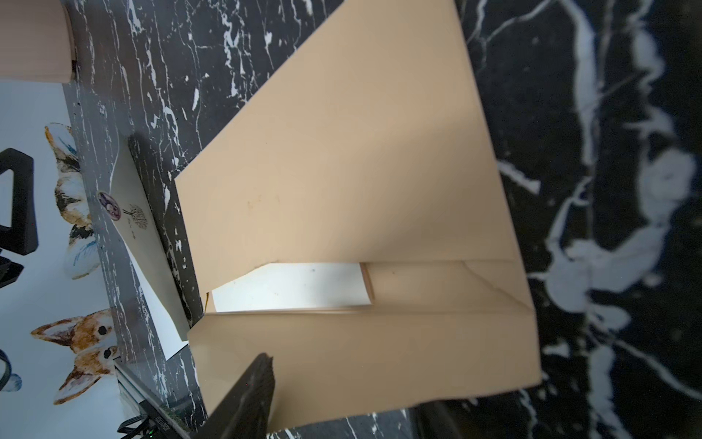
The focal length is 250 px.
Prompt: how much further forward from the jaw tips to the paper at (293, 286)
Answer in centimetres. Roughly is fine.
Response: About 4 centimetres.

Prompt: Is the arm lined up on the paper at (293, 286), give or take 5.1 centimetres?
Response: Yes.

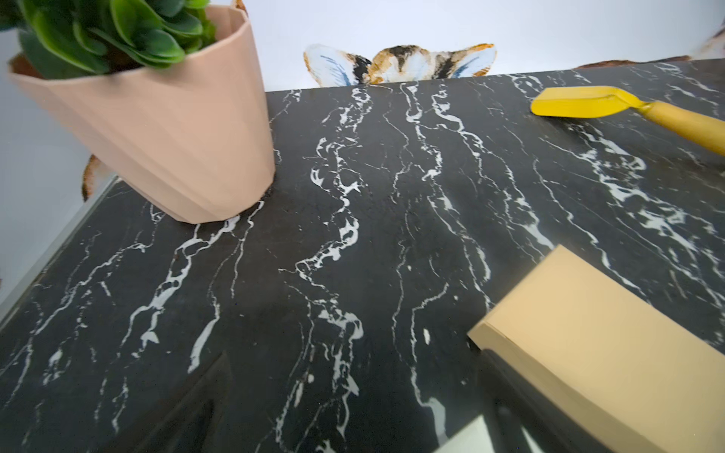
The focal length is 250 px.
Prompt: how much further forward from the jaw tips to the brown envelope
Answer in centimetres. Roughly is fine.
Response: About 4 centimetres.

